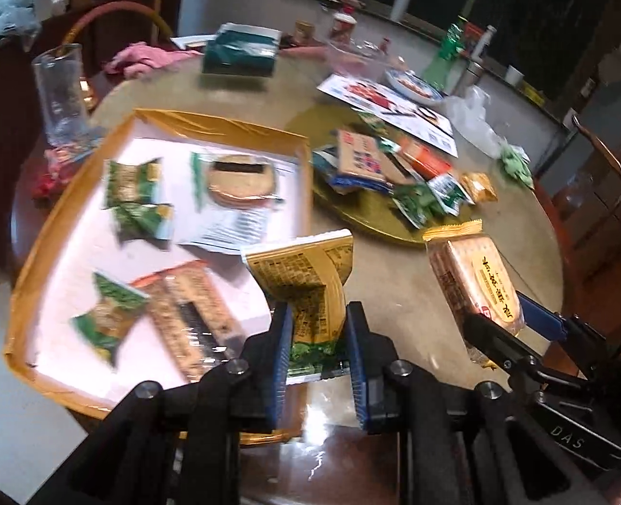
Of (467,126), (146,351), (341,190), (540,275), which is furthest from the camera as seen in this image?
(467,126)

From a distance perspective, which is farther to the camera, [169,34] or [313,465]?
[169,34]

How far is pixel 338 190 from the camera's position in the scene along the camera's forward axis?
0.34m

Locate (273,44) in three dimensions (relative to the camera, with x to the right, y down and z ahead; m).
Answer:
(-0.071, -0.387, 0.453)

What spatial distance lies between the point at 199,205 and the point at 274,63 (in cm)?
36.1

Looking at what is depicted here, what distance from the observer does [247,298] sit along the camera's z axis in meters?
0.24

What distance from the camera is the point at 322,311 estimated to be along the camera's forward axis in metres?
0.12

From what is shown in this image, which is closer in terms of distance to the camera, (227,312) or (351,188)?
(227,312)

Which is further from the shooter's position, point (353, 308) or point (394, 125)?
point (394, 125)

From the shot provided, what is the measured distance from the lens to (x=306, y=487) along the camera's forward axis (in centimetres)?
18.7

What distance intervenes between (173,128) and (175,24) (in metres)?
1.63

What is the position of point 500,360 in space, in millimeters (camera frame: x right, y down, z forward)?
(103, 60, 130)

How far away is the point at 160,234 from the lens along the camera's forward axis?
0.752ft

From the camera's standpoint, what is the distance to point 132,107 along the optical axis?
1.300 feet

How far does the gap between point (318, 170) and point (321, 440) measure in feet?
0.97

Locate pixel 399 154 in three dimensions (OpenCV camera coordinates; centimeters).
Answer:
(13.5, -14.7, 42.0)

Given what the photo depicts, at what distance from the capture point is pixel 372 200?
1.237ft

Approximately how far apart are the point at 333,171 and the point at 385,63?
0.46m

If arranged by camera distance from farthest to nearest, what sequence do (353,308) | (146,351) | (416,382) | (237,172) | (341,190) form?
1. (341,190)
2. (237,172)
3. (146,351)
4. (353,308)
5. (416,382)

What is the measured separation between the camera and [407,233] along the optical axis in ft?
1.18

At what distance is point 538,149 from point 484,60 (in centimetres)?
66.2

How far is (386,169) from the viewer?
0.38 meters

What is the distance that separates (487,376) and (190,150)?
448 millimetres
